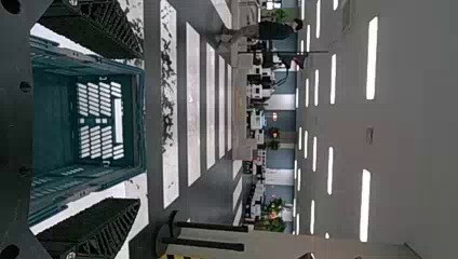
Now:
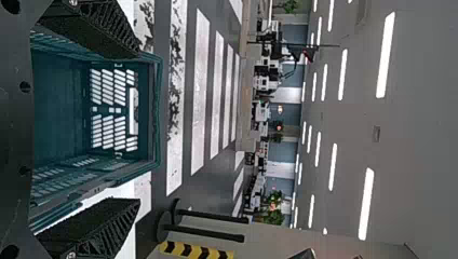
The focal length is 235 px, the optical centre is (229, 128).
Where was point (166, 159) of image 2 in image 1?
[162, 171]
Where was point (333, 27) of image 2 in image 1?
[321, 34]
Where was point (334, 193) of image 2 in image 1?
[333, 197]
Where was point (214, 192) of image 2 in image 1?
[213, 203]
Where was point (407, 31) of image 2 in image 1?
[391, 34]
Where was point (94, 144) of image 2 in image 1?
[82, 154]
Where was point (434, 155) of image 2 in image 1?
[426, 153]
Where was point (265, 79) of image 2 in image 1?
[258, 87]
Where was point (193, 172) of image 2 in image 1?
[191, 183]
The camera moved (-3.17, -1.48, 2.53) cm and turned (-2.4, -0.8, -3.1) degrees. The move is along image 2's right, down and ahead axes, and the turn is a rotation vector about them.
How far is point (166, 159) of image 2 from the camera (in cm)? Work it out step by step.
Match in image 1: (162, 171)
Lens distortion: small
Corrected for the turn = (162, 171) rotated by (2.4, 0.8, 3.1) degrees = (164, 157)
Parallax in x = 164 − 166 = -2 px, too small to triangulate
Depth ≈ 251.0 cm
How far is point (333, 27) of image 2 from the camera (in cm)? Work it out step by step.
Match in image 1: (321, 34)
Lens distortion: small
Corrected for the turn = (321, 34) rotated by (2.4, 0.8, 3.1) degrees = (332, 27)
Parallax in x = 332 − 333 = -1 px, too small to triangulate
Depth ≈ 738.0 cm
